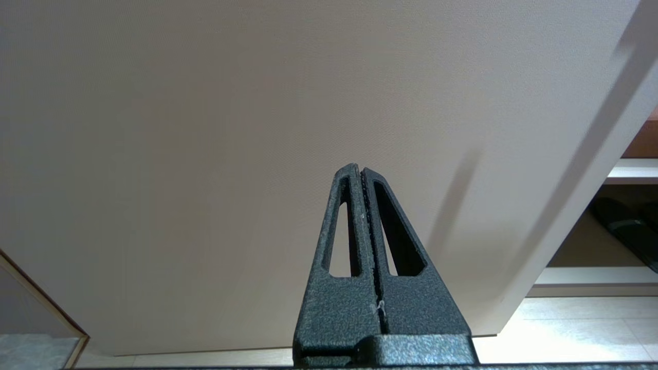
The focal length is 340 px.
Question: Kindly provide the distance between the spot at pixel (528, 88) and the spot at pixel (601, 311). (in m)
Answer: 0.773 metres

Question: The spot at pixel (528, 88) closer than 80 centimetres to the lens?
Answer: yes

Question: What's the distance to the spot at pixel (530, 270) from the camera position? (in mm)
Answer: 625 millimetres

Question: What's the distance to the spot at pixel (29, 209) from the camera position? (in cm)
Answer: 49.9 centimetres

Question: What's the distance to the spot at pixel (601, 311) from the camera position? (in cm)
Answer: 84.0 centimetres

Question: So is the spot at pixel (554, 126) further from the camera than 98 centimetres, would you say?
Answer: no

